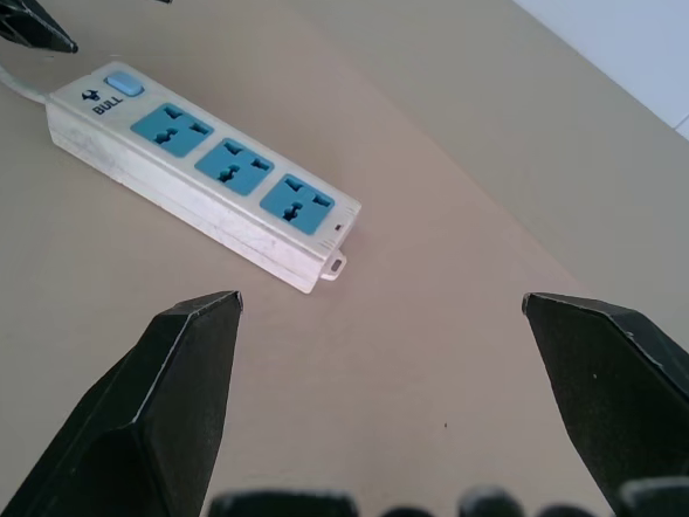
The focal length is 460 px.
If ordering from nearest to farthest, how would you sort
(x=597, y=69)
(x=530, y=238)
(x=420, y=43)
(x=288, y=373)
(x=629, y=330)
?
(x=629, y=330) < (x=288, y=373) < (x=530, y=238) < (x=420, y=43) < (x=597, y=69)

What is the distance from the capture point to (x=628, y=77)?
596 mm

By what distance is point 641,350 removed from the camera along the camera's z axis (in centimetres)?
6.7

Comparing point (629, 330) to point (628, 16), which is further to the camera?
point (628, 16)

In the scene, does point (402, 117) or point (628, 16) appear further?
point (628, 16)

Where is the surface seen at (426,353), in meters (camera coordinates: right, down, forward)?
(0.051, 0.059, 0.287)

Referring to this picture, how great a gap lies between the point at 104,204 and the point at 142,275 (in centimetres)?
5.3

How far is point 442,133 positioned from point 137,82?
0.267 meters

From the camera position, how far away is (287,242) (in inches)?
9.96

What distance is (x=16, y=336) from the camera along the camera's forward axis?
20.9 cm

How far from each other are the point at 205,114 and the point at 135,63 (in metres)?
0.103

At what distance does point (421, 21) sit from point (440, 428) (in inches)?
18.54

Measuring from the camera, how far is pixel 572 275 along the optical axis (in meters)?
0.381

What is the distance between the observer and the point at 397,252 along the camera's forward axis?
12.89 inches

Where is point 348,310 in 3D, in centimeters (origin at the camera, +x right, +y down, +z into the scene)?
(0.2, 3.2, 28.5)

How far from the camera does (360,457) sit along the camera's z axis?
9.21 inches

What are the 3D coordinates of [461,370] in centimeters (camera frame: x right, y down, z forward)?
(7.4, 7.0, 28.9)

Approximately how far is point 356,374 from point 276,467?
0.223 ft

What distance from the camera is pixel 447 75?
1.613 ft

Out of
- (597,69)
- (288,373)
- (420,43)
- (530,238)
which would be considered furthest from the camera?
(597,69)

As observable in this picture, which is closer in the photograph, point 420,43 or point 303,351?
point 303,351

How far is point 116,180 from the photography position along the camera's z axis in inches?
10.77

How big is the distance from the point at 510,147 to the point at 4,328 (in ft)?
1.411
